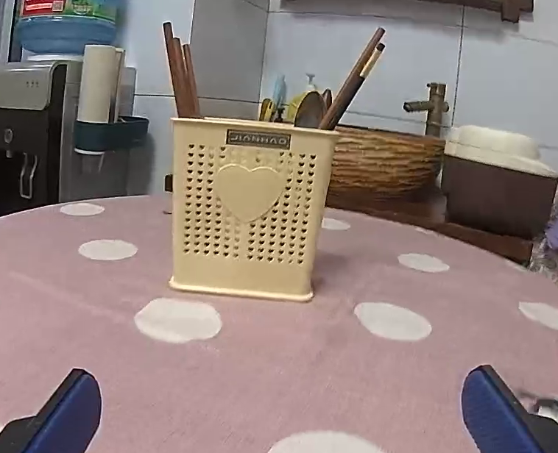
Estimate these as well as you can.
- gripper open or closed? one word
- Open
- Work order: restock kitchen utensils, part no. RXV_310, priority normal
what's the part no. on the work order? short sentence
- The part number is RXV_310.
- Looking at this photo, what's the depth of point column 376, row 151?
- Approx. 0.864m
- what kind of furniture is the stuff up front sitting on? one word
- Table
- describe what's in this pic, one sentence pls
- A cream perforated holder with chopsticks in it stands on a pink cloth with white dots, with a water dispenser and a brown basin behind it and two blue gripper fingers at the bottom edge.
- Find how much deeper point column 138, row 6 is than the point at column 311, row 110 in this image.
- Approx. 0.617m
